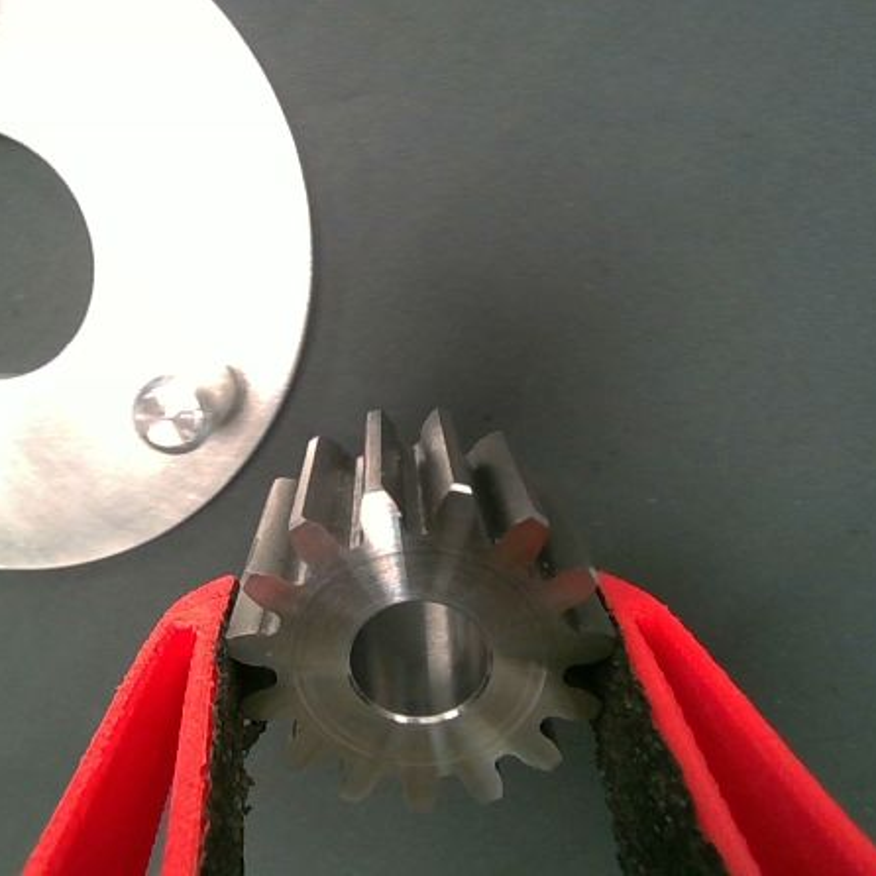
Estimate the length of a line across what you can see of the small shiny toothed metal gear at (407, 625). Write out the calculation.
True size ≈ 4.0 cm
Edge pixels: (304, 467), (496, 761)
Size in the image = √((496 - 304)² + (761 - 467)²) = 351 px
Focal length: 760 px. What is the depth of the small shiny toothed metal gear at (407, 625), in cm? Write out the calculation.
Distance = focal length · true size / size in the image = 760 · 4.0 / 351 = 8.7 cm
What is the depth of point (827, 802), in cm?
6.2
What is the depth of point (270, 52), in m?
0.139
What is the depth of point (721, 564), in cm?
16.0
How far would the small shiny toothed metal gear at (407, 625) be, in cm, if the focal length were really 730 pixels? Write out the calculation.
Distance = focal length · true size / size in the image = 730 · 4.0 / 351 = 8.3 cm
